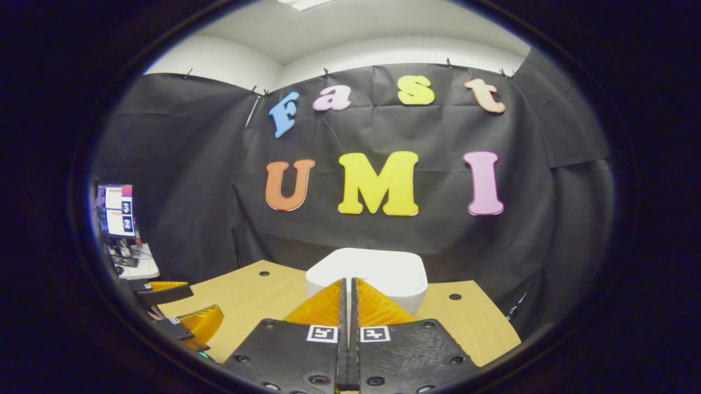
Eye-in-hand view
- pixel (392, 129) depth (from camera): 73.0 centimeters
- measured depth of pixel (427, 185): 67.6 centimeters
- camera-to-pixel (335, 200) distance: 80.8 centimeters
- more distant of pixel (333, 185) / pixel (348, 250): pixel (333, 185)
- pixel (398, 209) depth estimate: 71.5 centimeters
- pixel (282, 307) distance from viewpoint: 48.5 centimeters
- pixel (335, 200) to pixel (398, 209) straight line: 29.0 centimeters
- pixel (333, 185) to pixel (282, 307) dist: 63.4 centimeters
